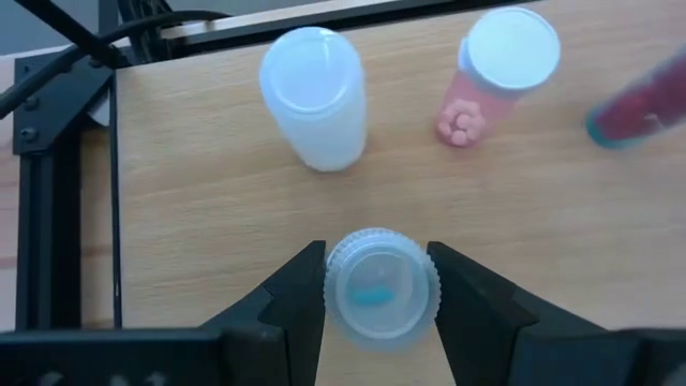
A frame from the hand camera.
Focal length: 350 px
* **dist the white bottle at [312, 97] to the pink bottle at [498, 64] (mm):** 54
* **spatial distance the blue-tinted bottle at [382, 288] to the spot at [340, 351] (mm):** 76
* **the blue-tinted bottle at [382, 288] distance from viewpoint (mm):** 91
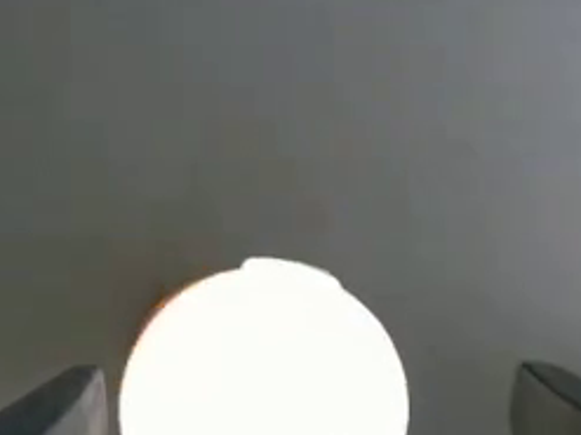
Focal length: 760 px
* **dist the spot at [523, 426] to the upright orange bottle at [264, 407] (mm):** 37
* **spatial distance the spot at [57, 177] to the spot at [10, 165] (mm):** 11
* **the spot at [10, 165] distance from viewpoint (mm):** 171
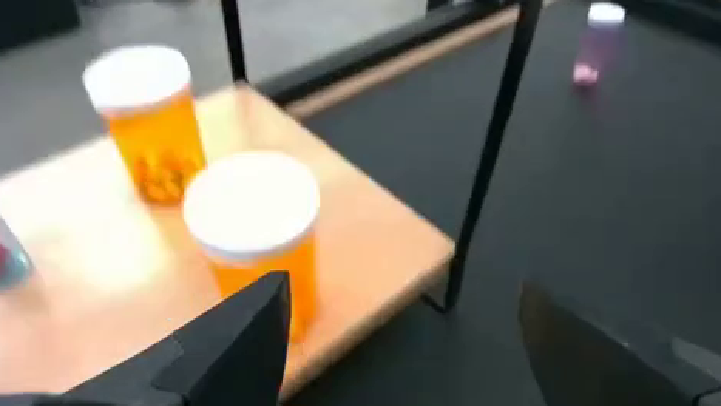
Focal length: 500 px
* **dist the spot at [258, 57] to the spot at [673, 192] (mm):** 1974
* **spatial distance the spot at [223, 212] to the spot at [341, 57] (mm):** 292
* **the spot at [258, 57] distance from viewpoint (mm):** 2106
